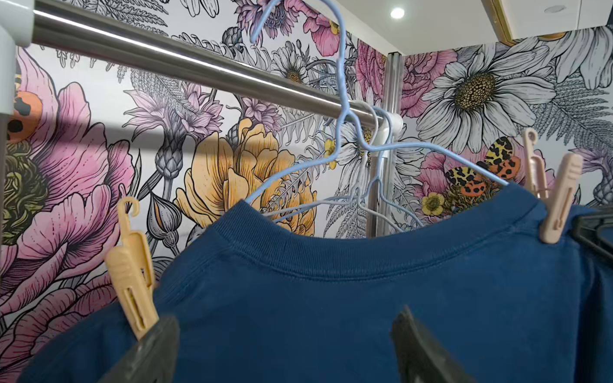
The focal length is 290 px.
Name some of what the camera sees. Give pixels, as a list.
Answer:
- yellow clothespin (132,271)
- blue hanger (341,82)

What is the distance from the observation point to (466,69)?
0.750m

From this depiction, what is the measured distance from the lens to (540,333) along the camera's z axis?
206 millimetres

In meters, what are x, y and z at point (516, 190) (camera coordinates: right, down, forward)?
(0.158, -0.002, 0.231)

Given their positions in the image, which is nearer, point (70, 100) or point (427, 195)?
point (70, 100)

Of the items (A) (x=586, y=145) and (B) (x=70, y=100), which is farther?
(A) (x=586, y=145)

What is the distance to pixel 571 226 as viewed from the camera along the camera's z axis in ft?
0.724

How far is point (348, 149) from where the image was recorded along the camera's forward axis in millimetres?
745

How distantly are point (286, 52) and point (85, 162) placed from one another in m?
0.385

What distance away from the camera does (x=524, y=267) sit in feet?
0.723

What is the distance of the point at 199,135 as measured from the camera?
0.420 metres

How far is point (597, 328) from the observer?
0.207m

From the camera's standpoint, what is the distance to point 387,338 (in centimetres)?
20.2

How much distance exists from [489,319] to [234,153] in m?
0.387

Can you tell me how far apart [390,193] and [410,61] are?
0.364 meters

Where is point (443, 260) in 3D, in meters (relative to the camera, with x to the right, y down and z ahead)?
(0.100, 0.046, 0.224)

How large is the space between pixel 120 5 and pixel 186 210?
0.253 meters

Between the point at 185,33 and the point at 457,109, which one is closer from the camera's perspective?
the point at 185,33
